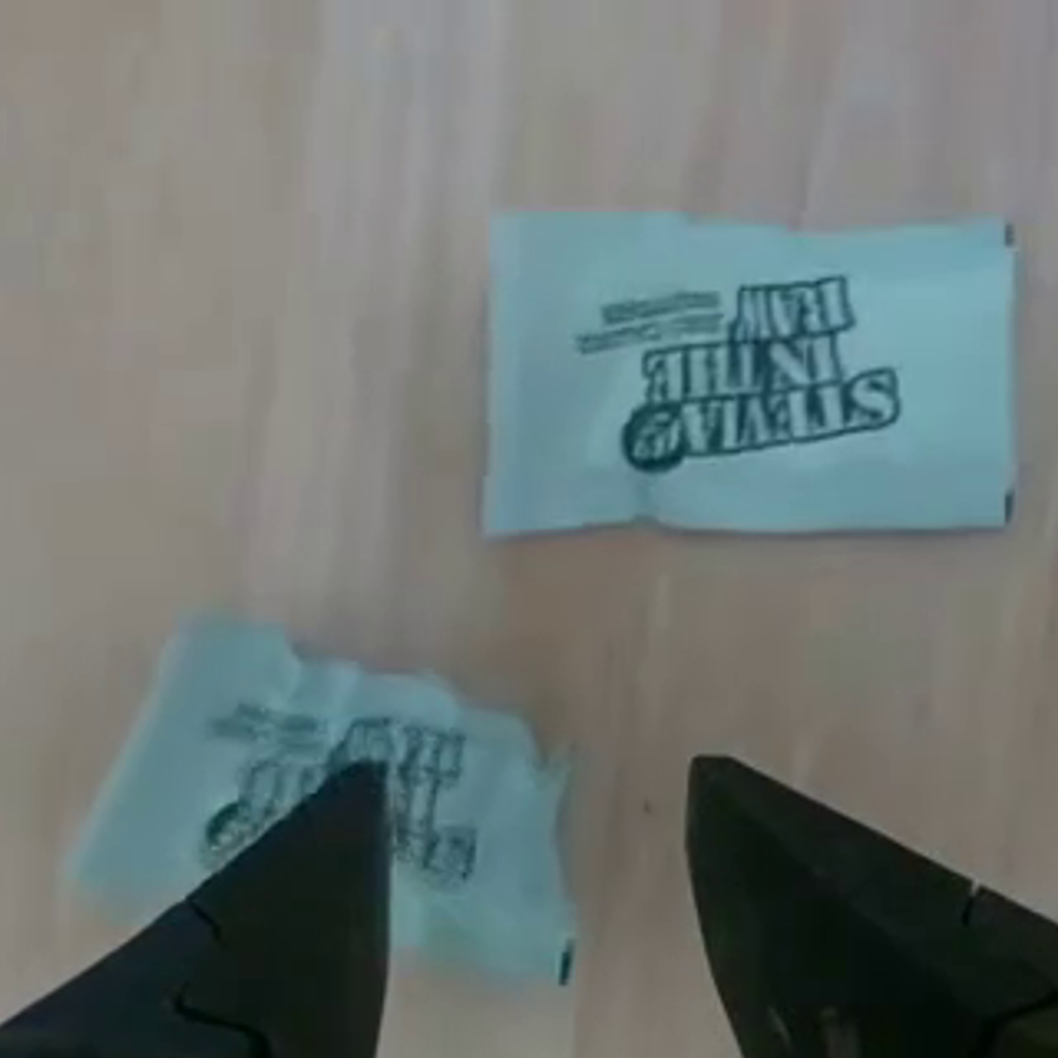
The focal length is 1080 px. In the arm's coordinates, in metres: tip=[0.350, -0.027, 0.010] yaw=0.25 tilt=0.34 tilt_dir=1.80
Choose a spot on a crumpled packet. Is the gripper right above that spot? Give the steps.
Crumpled packet: pixel (216, 752)
Where the gripper would land: (517, 766)
Offset right in the picture ≈ -0.036 m
Offset up in the picture ≈ 0.002 m
Picture right, in the arm's axes = (cos(yaw), sin(yaw)) = (cos(0.25), sin(0.25)) = (0.969, 0.247)
Picture up, in the arm's axes = (-sin(yaw), cos(yaw)) = (-0.247, 0.969)
Move = offset right × picture right + offset up × picture up = -0.036 × (0.969, 0.247) + 0.002 × (-0.247, 0.969) = (-0.035, -0.007) m
New position = tip + move = (0.350, -0.027) + (-0.035, -0.007) = (0.315, -0.034) m
Length of the move = √((-0.035)² + (-0.007)²) = 0.036 m
Lined up (within 0.02 m)? 0.036 ≥ 0.02, so no
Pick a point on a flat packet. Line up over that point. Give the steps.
Flat packet: pixel (748, 375)
Where the gripper would land: (517, 766)
Offset right in the picture ≈ 0.027 m
Offset up in the picture ≈ 0.045 m
Picture right, in the arm's axes = (cos(yaw), sin(yaw)) = (cos(0.25), sin(0.25)) = (0.969, 0.247)
Picture up, in the arm's axes = (-sin(yaw), cos(yaw)) = (-0.247, 0.969)
Move = offset right × picture right + offset up × picture up = 0.027 × (0.969, 0.247) + 0.045 × (-0.247, 0.969) = (0.015, 0.050) m
New position = tip + move = (0.350, -0.027) + (0.015, 0.050) = (0.365, 0.023) m
Length of the move = √(0.015² + 0.050²) = 0.052 m
Lined up before moving (within 0.02 m)? 0.052 ≥ 0.02, so no
